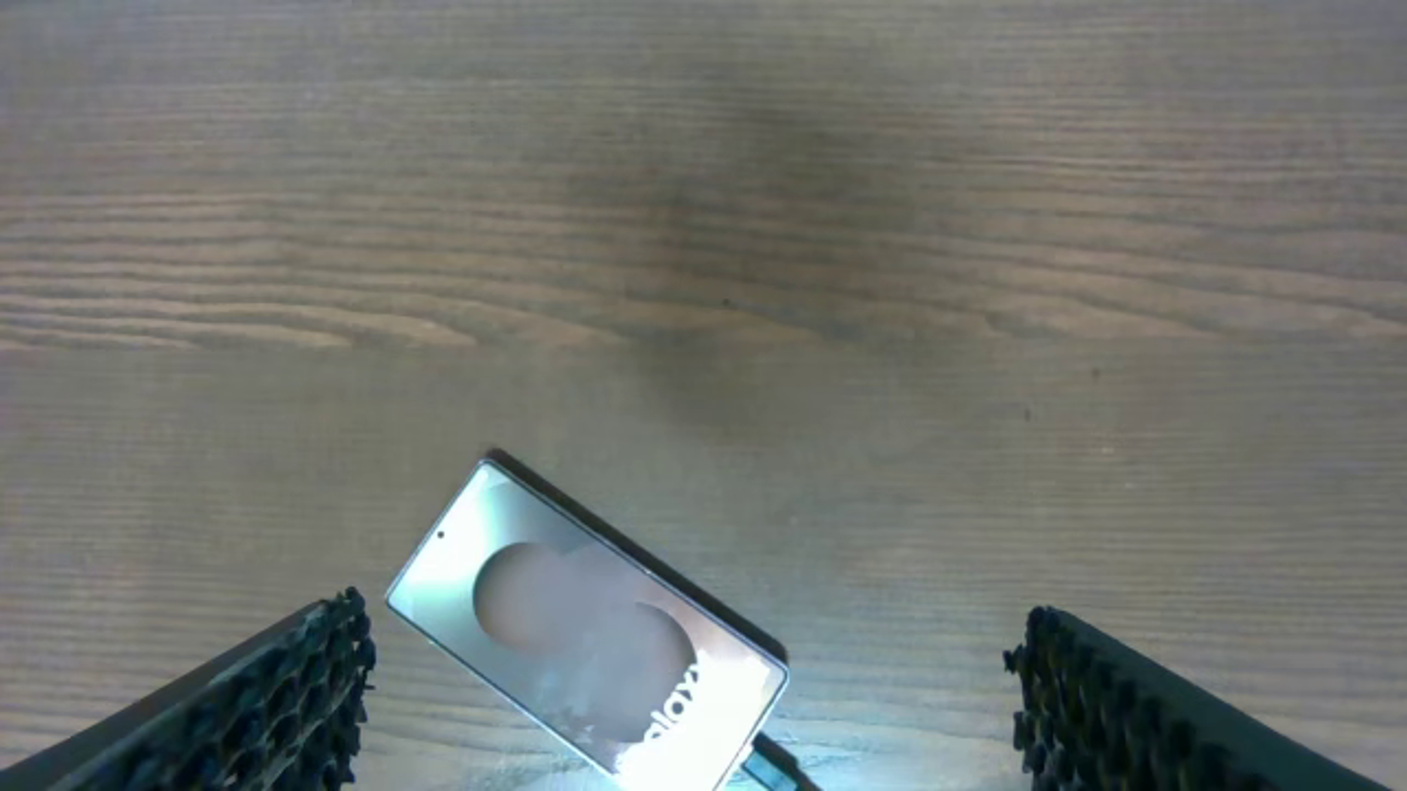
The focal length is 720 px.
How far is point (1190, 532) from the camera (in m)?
0.312
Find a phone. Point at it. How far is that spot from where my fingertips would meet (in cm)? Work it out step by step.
Where the fingertips would meet: pixel (703, 649), depth ≈ 9.5 cm
Phone: pixel (638, 669), depth ≈ 29.7 cm
Forward = object depth − fingertip depth = 29.7 − 9.5 = 20.2 cm
Right of the fingertips ≈ -2.9 cm
Down from the fingertips ≈ 8.0 cm
Total distance = √(forward² + right² + down²) = √(20.2² + (-2.9)² + 8.0²) = 21.9 cm
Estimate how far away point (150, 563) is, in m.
0.318
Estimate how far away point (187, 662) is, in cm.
31.0
